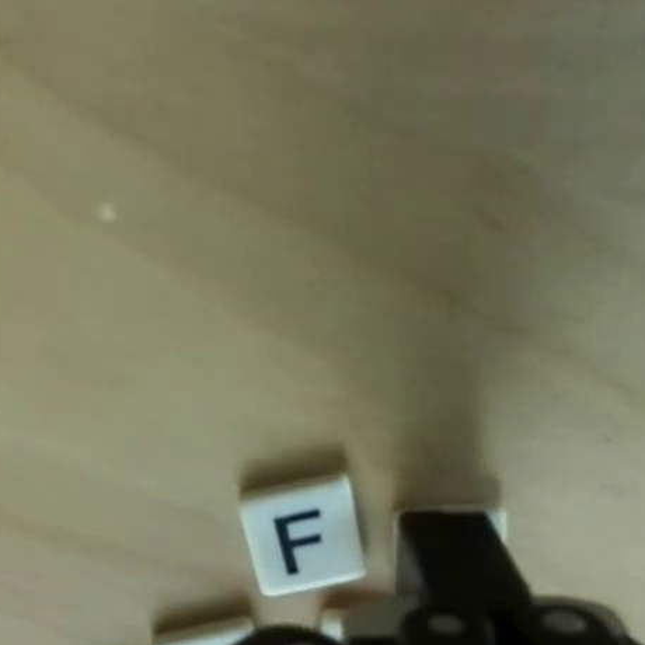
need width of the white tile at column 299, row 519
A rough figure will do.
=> around 19 millimeters
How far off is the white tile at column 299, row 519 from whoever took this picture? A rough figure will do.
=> around 171 millimeters
